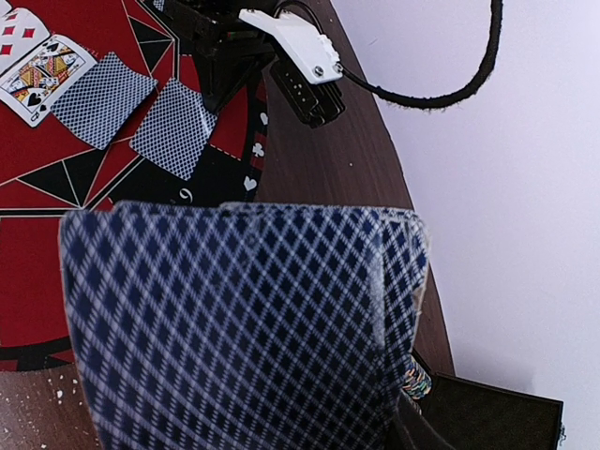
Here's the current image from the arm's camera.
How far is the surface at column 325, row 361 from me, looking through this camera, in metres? 0.060
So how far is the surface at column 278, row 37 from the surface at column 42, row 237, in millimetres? 209
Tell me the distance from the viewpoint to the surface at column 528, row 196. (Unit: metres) 0.379
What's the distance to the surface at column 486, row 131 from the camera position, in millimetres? 407
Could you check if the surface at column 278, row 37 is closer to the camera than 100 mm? no
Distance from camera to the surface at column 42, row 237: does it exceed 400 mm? no
